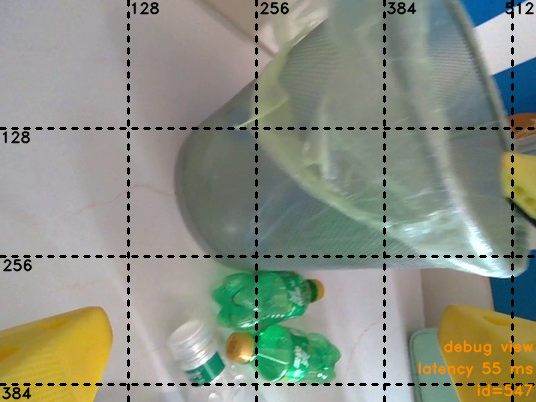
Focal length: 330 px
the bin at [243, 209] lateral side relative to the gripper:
left
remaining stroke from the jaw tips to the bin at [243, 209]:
19.9 cm
